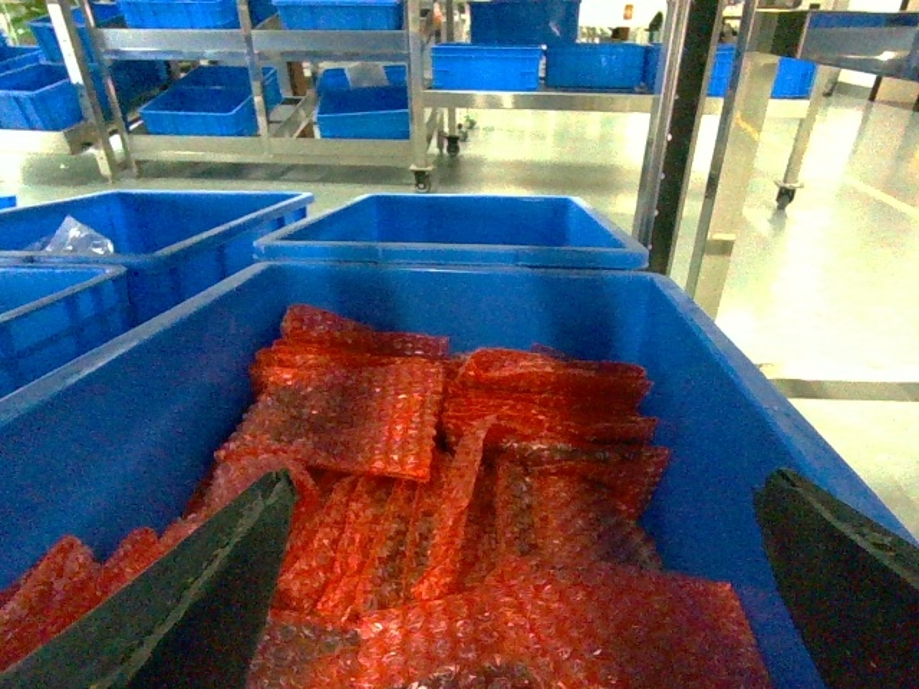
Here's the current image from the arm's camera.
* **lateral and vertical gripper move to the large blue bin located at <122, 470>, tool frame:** left by 194mm, then down by 134mm
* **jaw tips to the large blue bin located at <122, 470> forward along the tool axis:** 151mm
